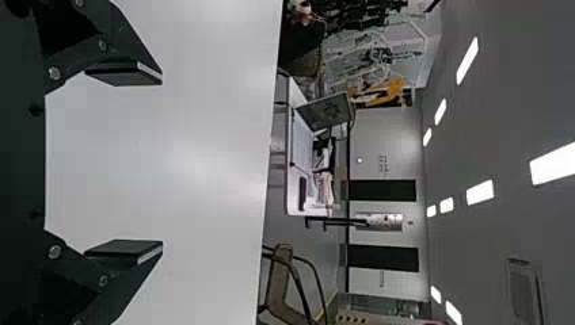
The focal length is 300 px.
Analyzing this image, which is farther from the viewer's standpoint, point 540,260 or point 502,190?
point 502,190

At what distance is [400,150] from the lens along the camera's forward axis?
7869 millimetres

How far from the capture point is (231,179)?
0.51 meters

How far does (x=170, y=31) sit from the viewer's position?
37.9 centimetres

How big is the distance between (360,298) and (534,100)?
686.1cm

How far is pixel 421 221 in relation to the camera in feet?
25.82

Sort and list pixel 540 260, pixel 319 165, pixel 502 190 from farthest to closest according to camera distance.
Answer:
1. pixel 502 190
2. pixel 540 260
3. pixel 319 165

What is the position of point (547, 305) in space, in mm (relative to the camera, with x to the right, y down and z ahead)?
(2560, 1452, 2943)

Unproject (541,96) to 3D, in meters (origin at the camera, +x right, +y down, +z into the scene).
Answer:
(2.590, -0.670, 3.030)

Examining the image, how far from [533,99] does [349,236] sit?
588.2cm

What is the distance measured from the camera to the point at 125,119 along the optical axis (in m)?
0.31

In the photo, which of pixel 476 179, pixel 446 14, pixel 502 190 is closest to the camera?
pixel 502 190

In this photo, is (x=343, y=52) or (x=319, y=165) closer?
(x=319, y=165)

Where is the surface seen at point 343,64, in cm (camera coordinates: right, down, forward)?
(89.2, -167.8, 508.3)

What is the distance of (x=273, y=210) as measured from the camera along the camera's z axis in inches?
128.90

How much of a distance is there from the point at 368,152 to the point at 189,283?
312.11 inches

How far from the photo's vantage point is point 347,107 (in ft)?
4.41

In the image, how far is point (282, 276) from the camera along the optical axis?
188.1 cm

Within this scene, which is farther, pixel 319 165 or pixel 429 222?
pixel 429 222

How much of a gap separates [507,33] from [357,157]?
4.69 meters

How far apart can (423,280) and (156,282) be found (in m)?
9.07

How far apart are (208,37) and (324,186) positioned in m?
1.35

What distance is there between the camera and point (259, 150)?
0.63m
